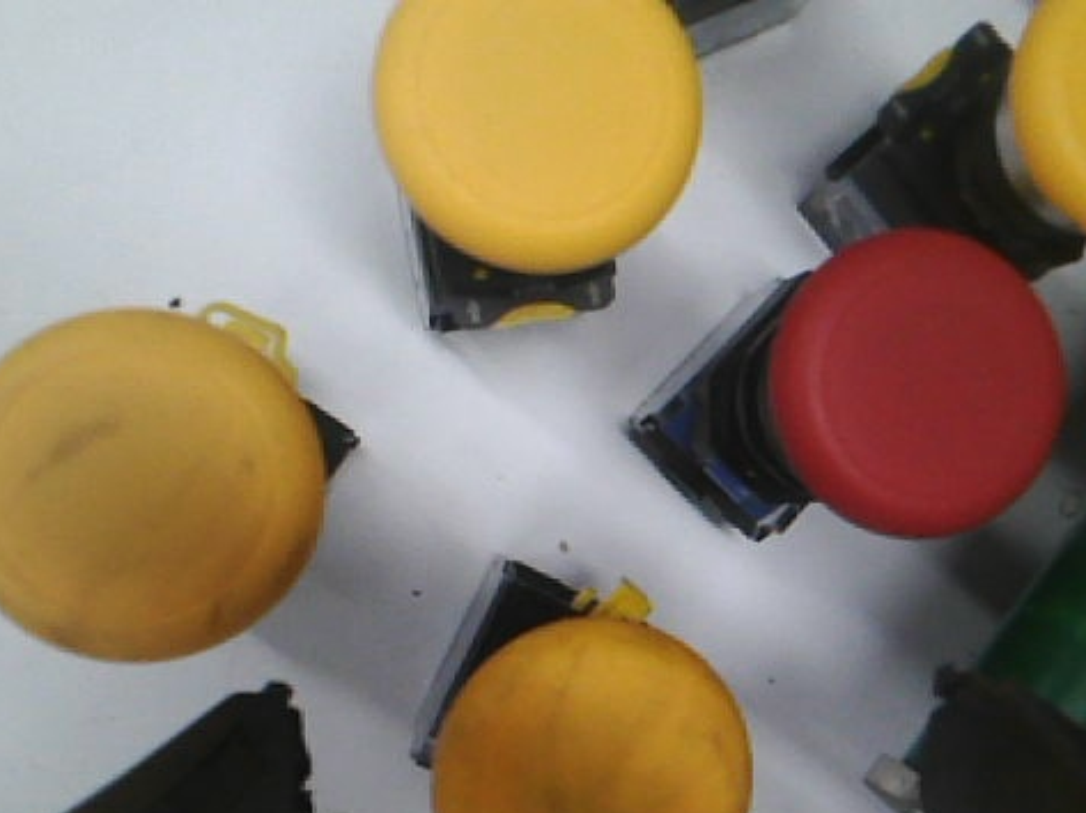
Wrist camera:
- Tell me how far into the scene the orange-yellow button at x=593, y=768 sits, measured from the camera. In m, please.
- In camera coordinates, the orange-yellow button at x=593, y=768 has a depth of 0.131 metres.
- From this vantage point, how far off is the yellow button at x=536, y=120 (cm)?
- The camera is separated from the yellow button at x=536, y=120 by 12.9 centimetres.
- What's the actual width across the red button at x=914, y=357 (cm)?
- The red button at x=914, y=357 is roughly 3.7 centimetres across.
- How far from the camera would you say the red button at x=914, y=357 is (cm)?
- The z-distance from the camera to the red button at x=914, y=357 is 13.8 centimetres.
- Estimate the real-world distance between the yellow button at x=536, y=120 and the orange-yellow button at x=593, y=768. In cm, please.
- The Euclidean distance from the yellow button at x=536, y=120 to the orange-yellow button at x=593, y=768 measures 7.5 centimetres.
